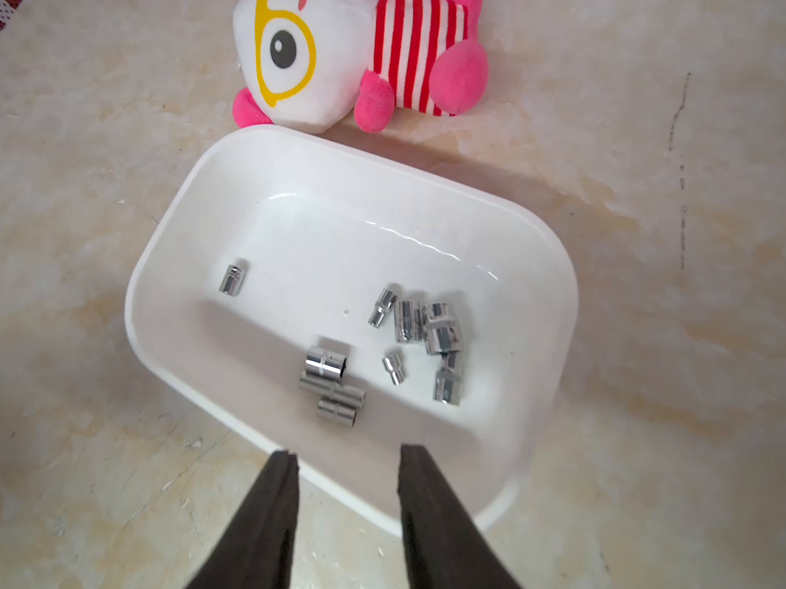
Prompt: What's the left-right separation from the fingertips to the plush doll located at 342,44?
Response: left: 0.1in

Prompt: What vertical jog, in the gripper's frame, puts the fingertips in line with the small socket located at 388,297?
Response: down: 1.5in

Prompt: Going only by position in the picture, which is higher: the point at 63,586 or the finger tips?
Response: the finger tips

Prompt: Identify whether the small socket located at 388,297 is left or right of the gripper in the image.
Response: right

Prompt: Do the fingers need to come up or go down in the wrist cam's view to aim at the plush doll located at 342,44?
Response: up

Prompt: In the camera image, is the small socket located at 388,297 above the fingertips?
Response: yes

